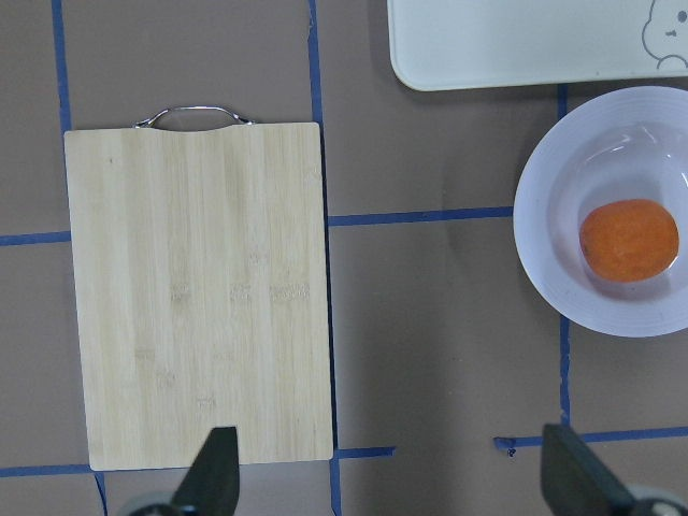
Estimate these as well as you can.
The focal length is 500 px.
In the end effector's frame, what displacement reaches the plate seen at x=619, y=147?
right 24.3 centimeters / up 12.8 centimeters / forward 33.0 centimeters
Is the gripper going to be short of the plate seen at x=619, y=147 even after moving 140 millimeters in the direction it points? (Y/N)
Y
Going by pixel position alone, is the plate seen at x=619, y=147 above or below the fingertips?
above
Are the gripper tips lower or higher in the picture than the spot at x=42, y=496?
higher
